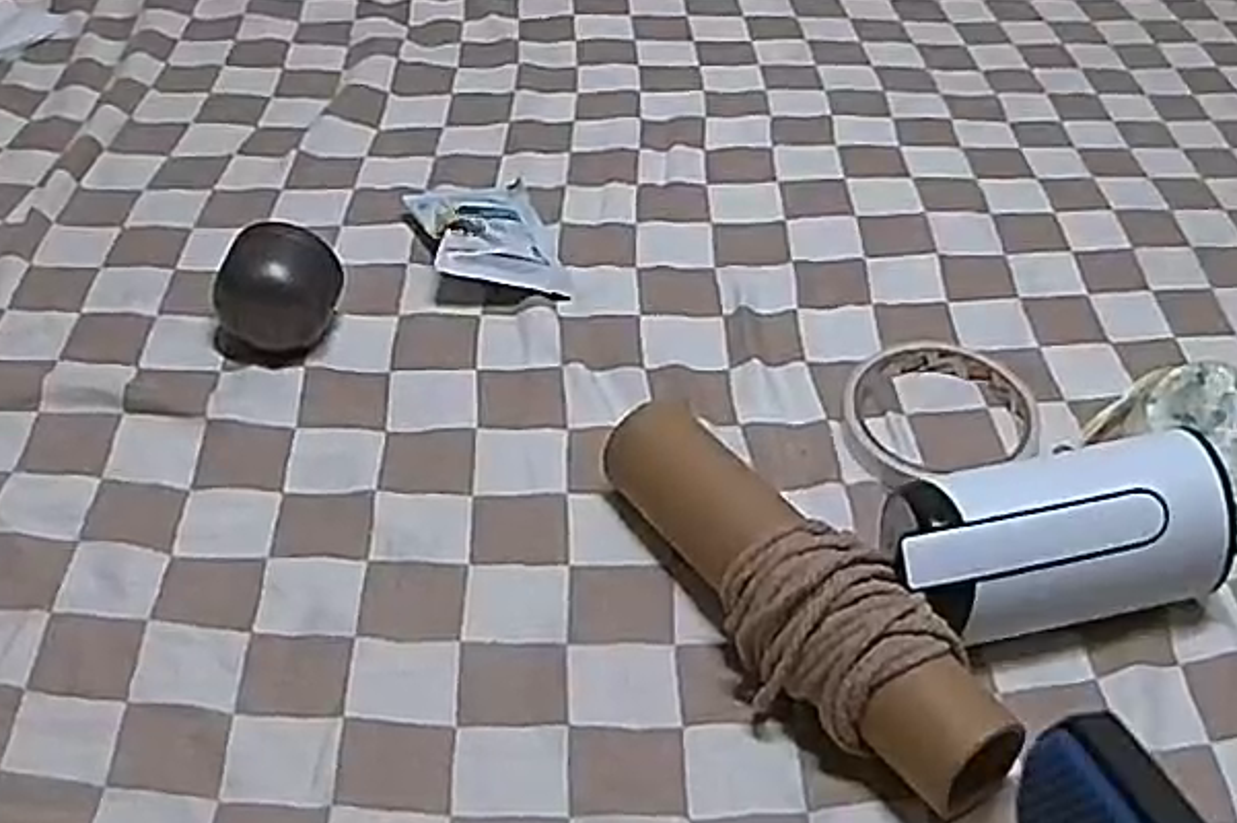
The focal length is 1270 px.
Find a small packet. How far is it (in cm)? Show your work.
Position in the image: (497, 241)
Edge pixels: (412, 223), (554, 246)
Span in pixels = √((554 − 412)² + (246 − 223)²) = 144 px
Actual span ≈ 7.4 cm
Distance = focal length × actual span ÷ span in pixels = 1270 × 7.4 ÷ 144 = 65.3 cm
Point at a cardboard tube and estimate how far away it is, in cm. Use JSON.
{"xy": [943, 733], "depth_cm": 35.3}
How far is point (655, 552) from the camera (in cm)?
47.6
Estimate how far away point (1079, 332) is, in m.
0.553
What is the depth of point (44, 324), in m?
0.582
